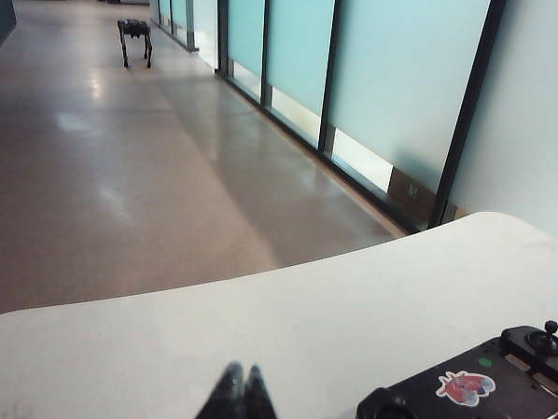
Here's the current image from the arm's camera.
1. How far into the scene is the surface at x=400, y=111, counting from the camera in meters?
2.13 meters
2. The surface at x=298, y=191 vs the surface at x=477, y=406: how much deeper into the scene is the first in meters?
2.14 meters
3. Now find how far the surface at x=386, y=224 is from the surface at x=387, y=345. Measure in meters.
1.83 meters
